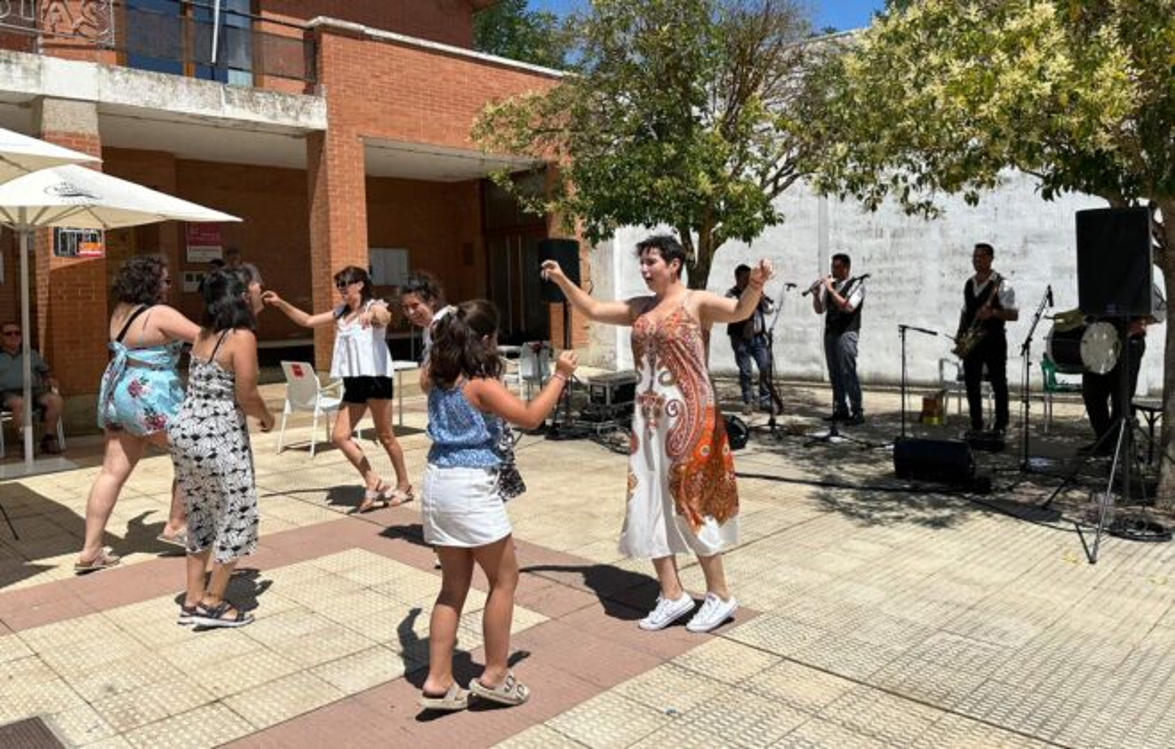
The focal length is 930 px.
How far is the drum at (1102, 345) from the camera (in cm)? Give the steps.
Endpoints: (1100, 321), (1100, 374)
True span ≈ 36.0 cm
Span in pixels = 374 - 321 = 53 px
Depth = focal length × true span / span in pixels = 930 × 36.0 / 53 = 631.7 cm
